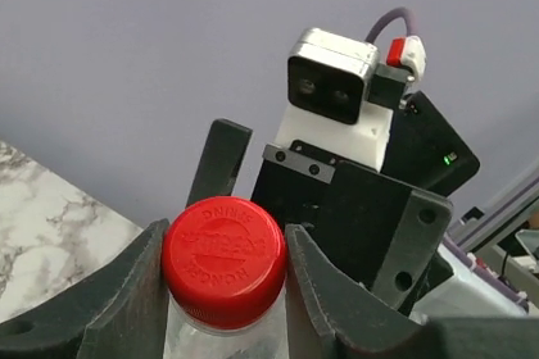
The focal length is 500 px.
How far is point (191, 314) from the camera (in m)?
0.125
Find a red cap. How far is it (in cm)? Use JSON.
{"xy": [225, 245], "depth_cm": 12.6}
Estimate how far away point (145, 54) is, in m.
0.665
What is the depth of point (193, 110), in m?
0.695
